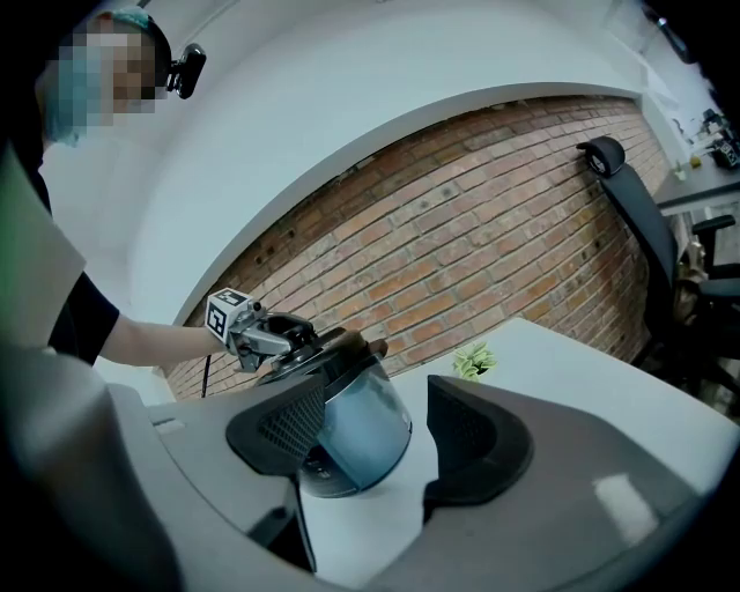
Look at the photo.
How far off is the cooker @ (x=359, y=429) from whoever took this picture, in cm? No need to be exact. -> 20 centimetres
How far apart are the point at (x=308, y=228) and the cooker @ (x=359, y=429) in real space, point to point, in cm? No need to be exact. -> 61 centimetres
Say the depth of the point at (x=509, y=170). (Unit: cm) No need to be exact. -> 43 centimetres
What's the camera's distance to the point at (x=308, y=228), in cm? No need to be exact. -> 59 centimetres
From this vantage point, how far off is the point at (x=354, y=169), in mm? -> 537 millimetres
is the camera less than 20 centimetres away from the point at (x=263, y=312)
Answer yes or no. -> no
